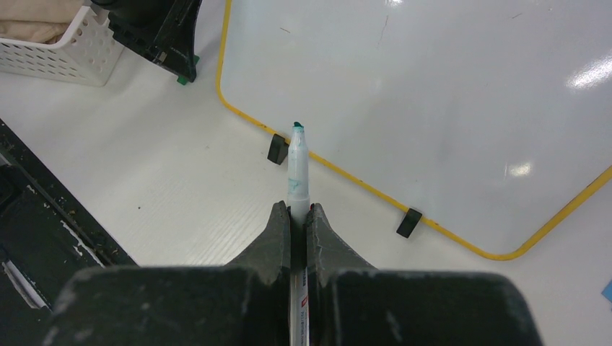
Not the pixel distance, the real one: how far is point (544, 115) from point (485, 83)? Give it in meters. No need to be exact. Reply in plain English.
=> 0.05m or so.
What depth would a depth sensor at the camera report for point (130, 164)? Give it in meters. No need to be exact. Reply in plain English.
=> Maybe 0.37m.
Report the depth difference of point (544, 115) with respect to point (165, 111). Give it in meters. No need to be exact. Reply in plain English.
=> Around -0.18m, I think.
